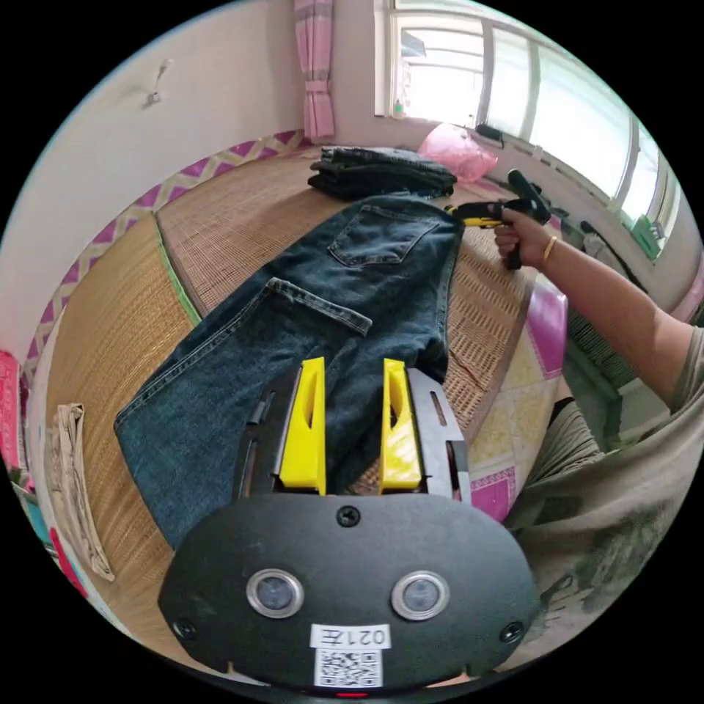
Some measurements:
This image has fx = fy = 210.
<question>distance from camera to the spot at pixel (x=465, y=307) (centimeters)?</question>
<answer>~37.3 centimeters.</answer>
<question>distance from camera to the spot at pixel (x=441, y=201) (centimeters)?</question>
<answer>~62.4 centimeters.</answer>
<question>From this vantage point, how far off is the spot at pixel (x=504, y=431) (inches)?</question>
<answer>~10.1 inches.</answer>
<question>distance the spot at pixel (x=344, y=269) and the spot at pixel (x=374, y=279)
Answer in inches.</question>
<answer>~2.5 inches.</answer>
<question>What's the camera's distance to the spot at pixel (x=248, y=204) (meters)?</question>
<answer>~0.658 meters.</answer>
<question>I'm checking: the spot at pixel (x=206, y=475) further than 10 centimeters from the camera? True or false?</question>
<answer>True.</answer>
